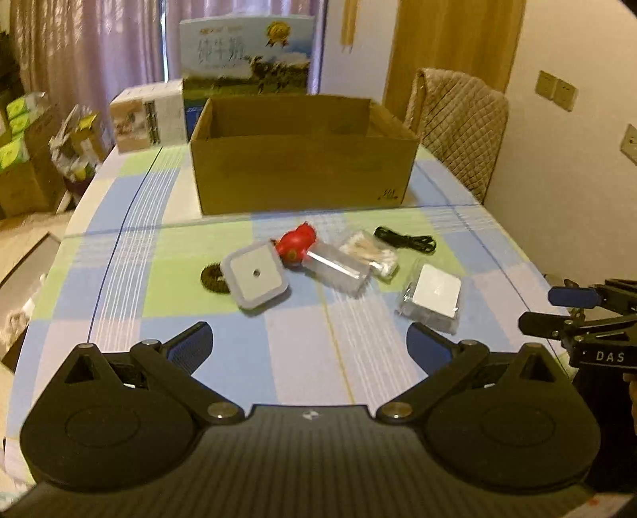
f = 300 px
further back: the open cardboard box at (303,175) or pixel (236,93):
pixel (236,93)
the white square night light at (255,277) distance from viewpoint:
31.9 centimeters
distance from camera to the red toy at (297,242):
36.2 centimeters
